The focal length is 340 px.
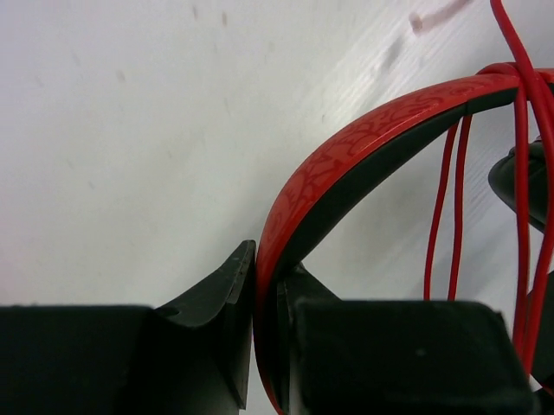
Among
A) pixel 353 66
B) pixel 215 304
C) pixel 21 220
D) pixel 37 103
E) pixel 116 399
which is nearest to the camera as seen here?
pixel 116 399

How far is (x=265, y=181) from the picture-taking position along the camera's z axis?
30.2cm

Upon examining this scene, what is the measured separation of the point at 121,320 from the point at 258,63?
0.939 ft

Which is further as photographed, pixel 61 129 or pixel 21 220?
pixel 21 220

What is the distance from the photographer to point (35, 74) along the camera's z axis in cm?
30.2

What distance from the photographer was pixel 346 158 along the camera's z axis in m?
0.092

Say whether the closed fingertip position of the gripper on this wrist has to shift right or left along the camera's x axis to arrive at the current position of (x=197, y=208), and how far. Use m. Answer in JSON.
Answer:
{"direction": "left", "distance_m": 0.069}

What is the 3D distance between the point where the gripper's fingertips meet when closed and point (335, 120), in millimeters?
176

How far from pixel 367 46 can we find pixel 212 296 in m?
0.262

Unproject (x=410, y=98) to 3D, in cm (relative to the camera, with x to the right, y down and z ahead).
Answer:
(3.9, -3.4, 9.9)

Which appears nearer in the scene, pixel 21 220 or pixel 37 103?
pixel 37 103

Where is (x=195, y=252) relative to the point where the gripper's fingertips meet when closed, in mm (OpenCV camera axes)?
(-74, 21, 171)

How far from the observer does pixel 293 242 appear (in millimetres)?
97

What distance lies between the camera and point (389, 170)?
95mm

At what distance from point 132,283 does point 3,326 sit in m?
0.326

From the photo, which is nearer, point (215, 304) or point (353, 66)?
point (215, 304)

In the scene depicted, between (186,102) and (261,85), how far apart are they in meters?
0.068

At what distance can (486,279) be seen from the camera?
0.301 m

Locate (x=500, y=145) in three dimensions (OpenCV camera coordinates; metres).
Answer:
(0.185, -0.056, 0.280)

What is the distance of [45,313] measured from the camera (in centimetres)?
3.4

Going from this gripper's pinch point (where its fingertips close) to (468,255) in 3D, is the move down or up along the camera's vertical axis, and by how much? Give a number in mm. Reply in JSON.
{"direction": "down", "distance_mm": 22}

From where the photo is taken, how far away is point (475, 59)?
270 millimetres

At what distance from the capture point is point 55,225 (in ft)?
1.073

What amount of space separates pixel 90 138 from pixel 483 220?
36.0cm

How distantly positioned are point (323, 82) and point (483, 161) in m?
0.151

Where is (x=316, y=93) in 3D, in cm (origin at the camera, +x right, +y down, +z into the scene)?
(3.1, -10.0, 28.5)

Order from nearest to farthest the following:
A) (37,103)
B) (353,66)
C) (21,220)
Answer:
(353,66) < (37,103) < (21,220)
